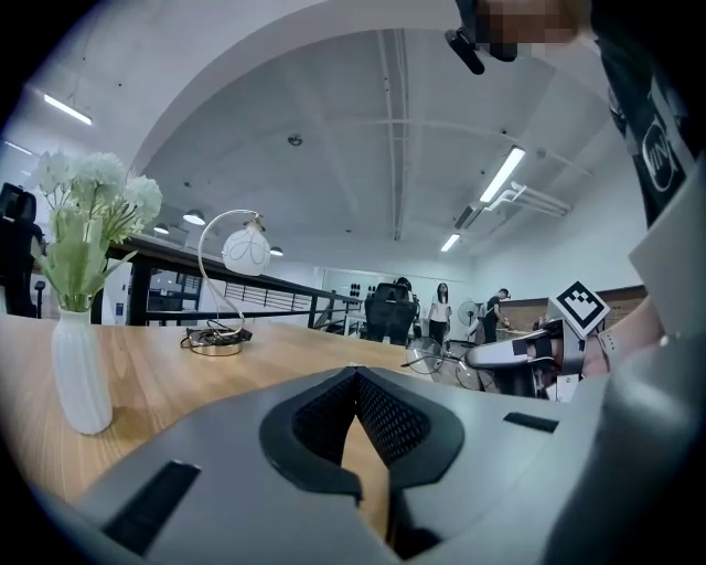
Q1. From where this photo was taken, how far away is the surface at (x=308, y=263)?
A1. 20.2 feet.

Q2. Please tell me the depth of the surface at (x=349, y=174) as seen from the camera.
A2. 10.4 feet.

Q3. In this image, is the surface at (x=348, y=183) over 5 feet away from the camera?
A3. Yes.

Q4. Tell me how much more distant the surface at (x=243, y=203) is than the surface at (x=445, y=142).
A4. 7.9 feet.

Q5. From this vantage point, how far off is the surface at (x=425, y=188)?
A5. 10.2 feet.

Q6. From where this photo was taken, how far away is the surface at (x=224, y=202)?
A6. 13.8 feet.

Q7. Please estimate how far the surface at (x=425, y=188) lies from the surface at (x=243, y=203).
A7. 16.8 feet.

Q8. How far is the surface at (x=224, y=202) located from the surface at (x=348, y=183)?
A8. 13.3 feet.

